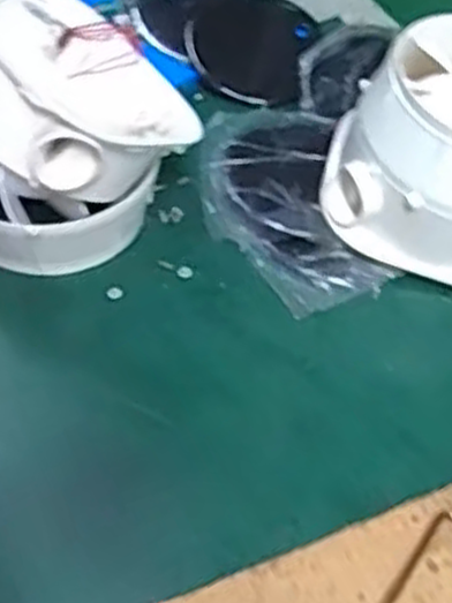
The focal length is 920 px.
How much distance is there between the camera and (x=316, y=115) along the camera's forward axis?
24.73 inches

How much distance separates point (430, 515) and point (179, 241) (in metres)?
0.22

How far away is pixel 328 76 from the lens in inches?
25.57

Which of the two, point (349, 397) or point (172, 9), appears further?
point (172, 9)

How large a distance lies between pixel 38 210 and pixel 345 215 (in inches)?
7.06

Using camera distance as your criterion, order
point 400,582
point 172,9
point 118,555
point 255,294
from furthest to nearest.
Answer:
point 172,9
point 255,294
point 118,555
point 400,582

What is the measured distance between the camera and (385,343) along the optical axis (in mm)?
518

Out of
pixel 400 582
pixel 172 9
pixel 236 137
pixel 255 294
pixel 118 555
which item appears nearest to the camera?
pixel 400 582

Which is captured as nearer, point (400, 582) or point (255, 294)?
point (400, 582)

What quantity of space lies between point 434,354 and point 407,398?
0.111 feet

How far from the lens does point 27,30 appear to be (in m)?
0.51

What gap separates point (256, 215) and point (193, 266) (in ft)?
0.17

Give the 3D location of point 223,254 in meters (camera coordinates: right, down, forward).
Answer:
(-0.002, -0.029, 0.551)

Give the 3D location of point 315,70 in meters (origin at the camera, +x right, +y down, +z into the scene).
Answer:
(0.065, -0.167, 0.650)

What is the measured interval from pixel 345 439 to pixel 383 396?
3.3 cm

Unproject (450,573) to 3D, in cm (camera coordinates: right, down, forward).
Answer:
(10.3, 12.4, 42.5)

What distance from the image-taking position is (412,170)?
1.656ft

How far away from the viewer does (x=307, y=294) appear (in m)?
0.54

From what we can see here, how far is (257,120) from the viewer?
2.048ft

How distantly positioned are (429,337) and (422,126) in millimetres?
121

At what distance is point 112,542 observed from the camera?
1.577ft

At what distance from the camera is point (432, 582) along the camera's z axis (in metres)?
0.42

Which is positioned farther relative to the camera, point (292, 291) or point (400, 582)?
point (292, 291)
